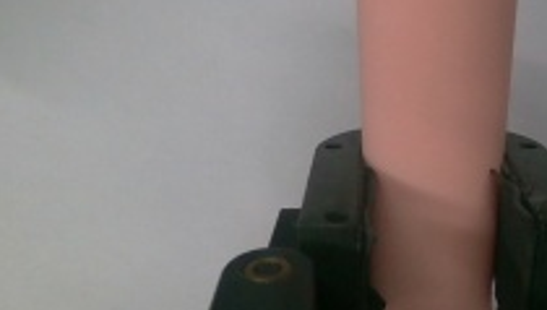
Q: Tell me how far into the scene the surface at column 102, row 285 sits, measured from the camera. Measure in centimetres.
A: Close to 17.2 cm.
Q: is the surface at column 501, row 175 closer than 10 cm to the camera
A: yes
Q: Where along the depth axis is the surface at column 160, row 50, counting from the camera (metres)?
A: I'd say 0.180 m.
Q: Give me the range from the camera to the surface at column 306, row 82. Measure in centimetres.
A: 16.0 cm.
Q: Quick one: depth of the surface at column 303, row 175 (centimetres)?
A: About 15.6 cm from the camera.
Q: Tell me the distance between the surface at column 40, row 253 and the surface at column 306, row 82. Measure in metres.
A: Close to 0.094 m.
